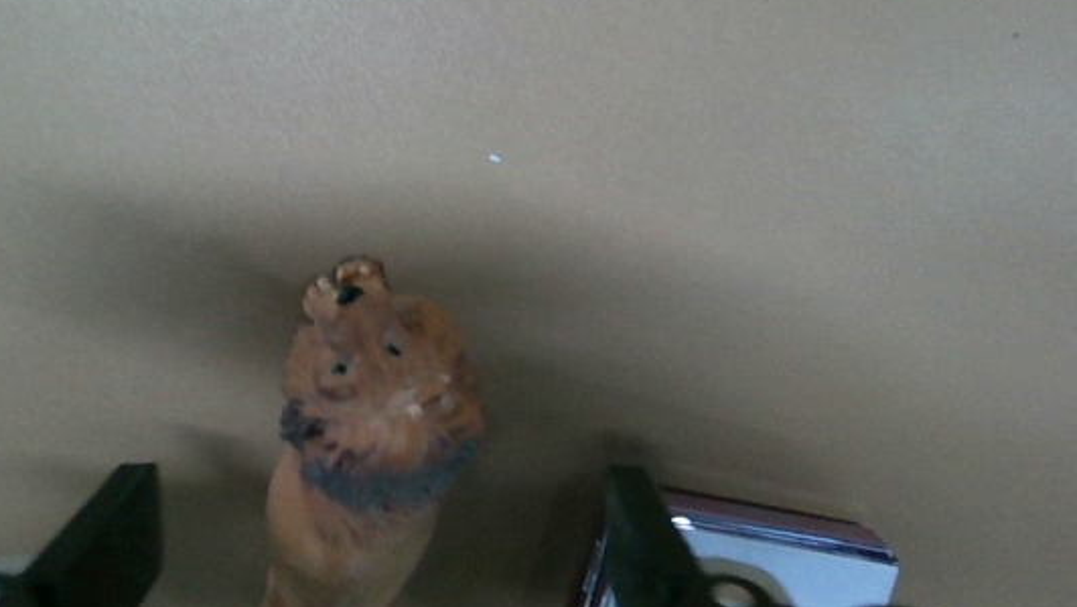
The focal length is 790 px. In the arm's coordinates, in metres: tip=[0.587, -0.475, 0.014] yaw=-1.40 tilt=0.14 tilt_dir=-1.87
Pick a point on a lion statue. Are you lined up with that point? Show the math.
Lion statue: at (368, 445)
Going straight down, the gripper lands at: (385, 486)
Error right in the image ~ -0.004 m
Error up in the image ~ 0.026 m
Image right, in the arm's axes = (cos(yaw), sin(yaw)) = (cos(-1.40), sin(-1.40)) = (0.170, -0.985)
Image up, in the arm's axes = (-sin(yaw), cos(yaw)) = (0.985, 0.170)
Move = error right * image right + error up * image up = -0.004 * (0.170, -0.985) + 0.026 * (0.985, 0.170) = (0.025, 0.008) m
Goal = tip + move = (0.587, -0.475) + (0.025, 0.008) = (0.612, -0.467) m
Distance to move = sqrt(0.025**2 + 0.008**2) = 0.026 m
Lined up (within 0.02 m)? 0.026 >= 0.02, so no
